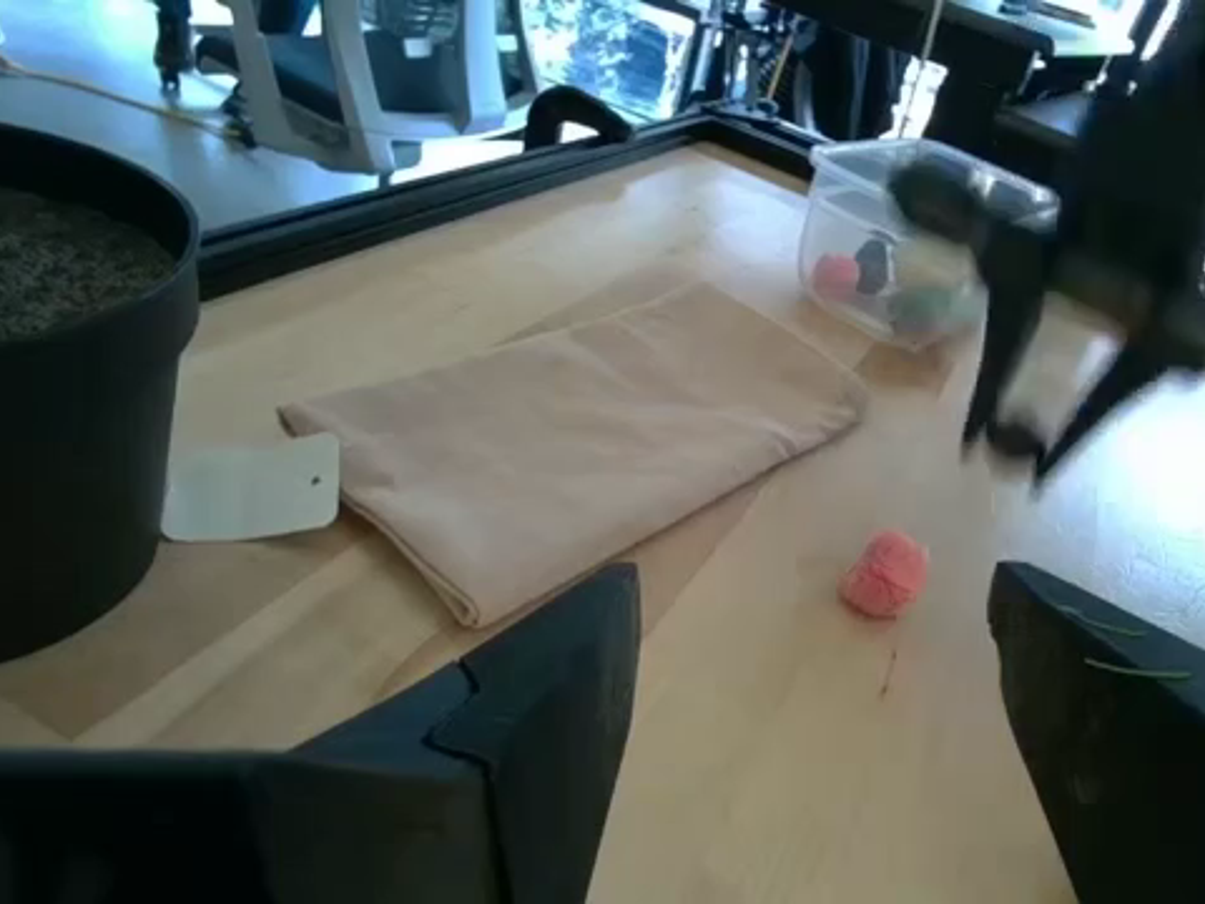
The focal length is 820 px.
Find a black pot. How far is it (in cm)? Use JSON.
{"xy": [26, 377], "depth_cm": 15.4}
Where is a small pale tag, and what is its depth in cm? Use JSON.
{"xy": [252, 490], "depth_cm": 24.8}
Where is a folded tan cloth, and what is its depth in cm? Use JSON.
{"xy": [593, 428], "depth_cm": 32.3}
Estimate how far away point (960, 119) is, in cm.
95.2
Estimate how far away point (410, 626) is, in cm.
23.4
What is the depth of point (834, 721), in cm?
25.0
